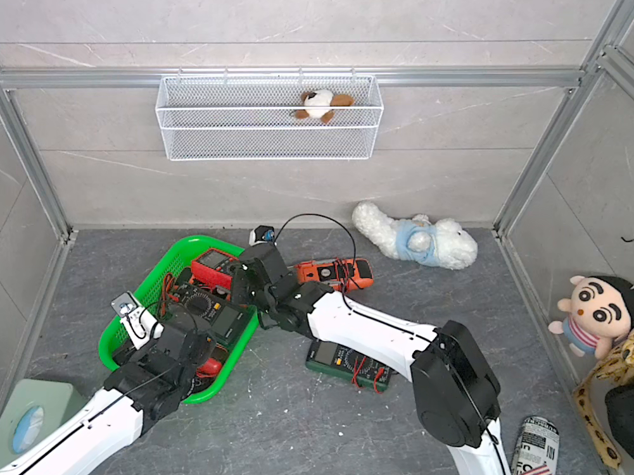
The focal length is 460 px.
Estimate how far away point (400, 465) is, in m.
0.845
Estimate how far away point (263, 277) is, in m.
0.727
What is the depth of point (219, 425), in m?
0.892
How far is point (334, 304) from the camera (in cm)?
66.4
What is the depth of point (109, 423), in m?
0.528
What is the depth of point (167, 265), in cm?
104.0
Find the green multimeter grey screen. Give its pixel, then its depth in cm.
(215, 315), 95.7 cm
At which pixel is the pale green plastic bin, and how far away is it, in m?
(35, 408), 0.839 m
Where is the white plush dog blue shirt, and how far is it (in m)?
(398, 238), 1.097 m
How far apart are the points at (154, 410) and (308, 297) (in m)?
0.270
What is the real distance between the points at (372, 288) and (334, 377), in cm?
25.6
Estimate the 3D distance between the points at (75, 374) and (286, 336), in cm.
45.3
